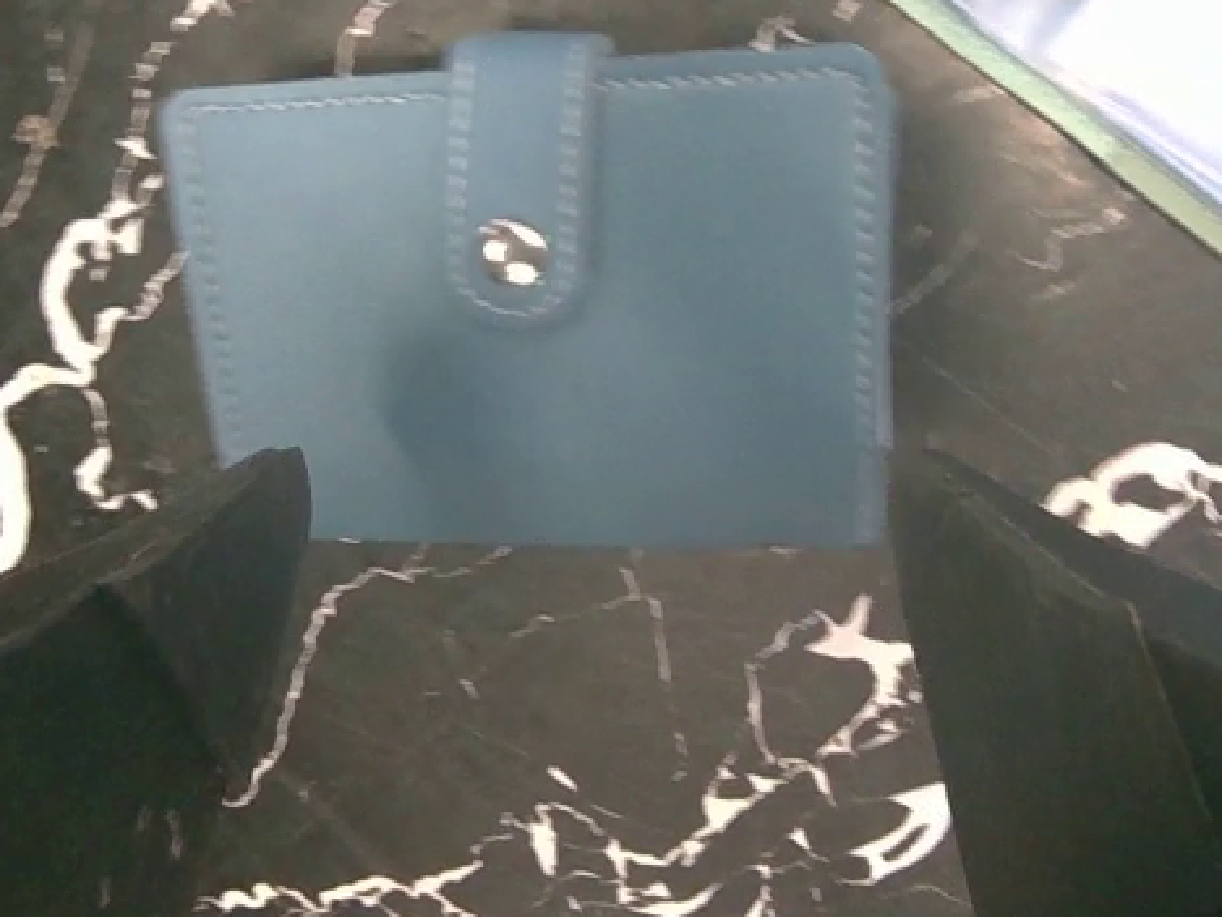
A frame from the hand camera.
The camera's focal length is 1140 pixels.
Looking at the picture, what's the actual width of the stitched steel-blue card holder at pixel (536, 246)?

I'd put it at 10.5 centimeters.

Tell me the distance from the viewpoint to the stitched steel-blue card holder at pixel (536, 246).

Roughly 16.1 centimeters.

